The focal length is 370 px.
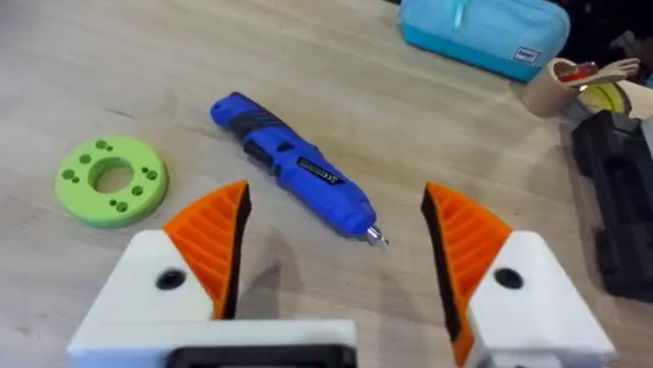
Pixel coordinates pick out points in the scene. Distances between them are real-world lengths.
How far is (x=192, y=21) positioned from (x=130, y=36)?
44mm

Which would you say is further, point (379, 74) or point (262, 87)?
point (379, 74)

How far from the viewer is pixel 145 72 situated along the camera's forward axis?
245 millimetres

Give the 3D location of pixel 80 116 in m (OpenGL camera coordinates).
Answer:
(-0.150, 0.037, -0.222)

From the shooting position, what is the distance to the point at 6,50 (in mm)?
234

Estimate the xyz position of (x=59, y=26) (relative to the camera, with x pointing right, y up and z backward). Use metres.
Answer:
(-0.184, 0.103, -0.252)

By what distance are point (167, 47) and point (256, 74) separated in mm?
63

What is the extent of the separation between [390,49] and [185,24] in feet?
0.52

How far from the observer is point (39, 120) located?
0.22 m

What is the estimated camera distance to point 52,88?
0.745 feet

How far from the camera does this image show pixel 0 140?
0.676 ft

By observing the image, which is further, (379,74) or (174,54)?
(379,74)

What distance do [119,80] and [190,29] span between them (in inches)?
2.56

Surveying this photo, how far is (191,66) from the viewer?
25.4cm

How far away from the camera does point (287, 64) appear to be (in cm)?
27.3

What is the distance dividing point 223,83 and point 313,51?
7.4 centimetres

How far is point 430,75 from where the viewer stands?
29.7 cm

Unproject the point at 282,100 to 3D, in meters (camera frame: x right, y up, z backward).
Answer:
(-0.034, 0.054, -0.256)

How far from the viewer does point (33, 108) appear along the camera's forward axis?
8.62 inches

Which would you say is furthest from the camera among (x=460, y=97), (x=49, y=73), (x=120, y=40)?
(x=460, y=97)

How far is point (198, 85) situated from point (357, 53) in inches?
4.85

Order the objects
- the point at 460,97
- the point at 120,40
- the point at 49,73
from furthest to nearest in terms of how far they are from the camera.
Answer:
the point at 460,97 > the point at 120,40 > the point at 49,73
